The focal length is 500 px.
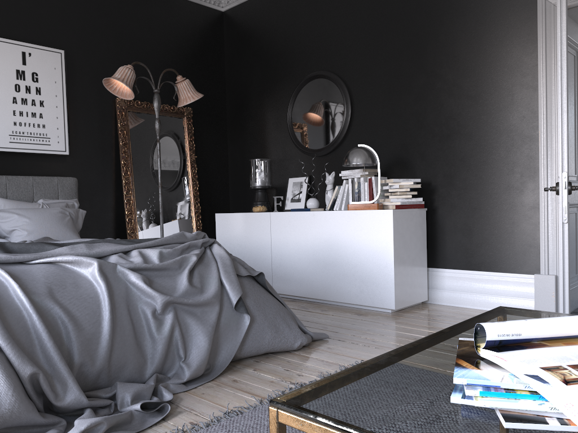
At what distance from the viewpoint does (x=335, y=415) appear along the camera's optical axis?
33.6 inches

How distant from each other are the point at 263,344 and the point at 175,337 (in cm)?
60

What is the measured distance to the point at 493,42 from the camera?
13.7 feet

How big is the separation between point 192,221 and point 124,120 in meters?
1.40

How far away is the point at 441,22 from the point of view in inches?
176

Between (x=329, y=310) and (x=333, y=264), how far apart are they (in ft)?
1.44

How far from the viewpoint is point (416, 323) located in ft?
12.6

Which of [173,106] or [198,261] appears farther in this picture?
[173,106]

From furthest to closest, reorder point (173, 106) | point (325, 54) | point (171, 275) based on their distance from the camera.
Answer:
point (173, 106) > point (325, 54) > point (171, 275)

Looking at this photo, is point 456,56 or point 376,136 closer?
point 456,56

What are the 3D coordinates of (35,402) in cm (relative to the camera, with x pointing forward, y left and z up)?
(210, 106, -74)

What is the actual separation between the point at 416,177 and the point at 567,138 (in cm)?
187

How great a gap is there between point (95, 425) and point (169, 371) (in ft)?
2.38

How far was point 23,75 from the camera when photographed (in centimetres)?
478

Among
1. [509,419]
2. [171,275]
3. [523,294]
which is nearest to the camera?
[509,419]

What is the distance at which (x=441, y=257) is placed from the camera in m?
4.58

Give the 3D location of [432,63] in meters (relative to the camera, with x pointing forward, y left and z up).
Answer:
(4.55, -1.30, 1.48)

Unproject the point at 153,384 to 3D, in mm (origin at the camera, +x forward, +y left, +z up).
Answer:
(2435, 660, -768)

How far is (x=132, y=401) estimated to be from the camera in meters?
2.31

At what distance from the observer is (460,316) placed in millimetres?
4062

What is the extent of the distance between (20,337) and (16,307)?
0.16 meters

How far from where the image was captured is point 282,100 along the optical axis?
5.89 m

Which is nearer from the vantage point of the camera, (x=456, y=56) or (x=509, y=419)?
(x=509, y=419)
